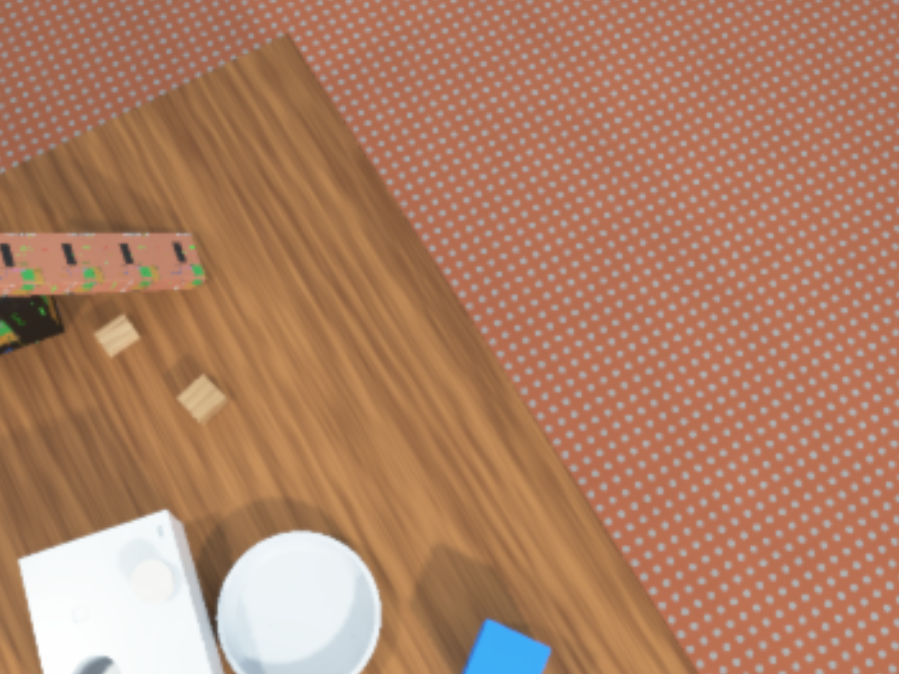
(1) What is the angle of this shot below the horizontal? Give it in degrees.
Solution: approximately 71 deg
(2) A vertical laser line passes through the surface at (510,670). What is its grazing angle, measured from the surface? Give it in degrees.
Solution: approximately 90 deg
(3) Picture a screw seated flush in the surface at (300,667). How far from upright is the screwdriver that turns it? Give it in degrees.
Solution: approximately 0 deg
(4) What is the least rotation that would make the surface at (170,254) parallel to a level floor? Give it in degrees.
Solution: approximately 39 deg
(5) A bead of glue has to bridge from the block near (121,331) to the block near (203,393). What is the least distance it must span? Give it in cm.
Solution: approximately 6.7 cm
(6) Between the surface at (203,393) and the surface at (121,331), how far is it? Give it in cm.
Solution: approximately 9.1 cm
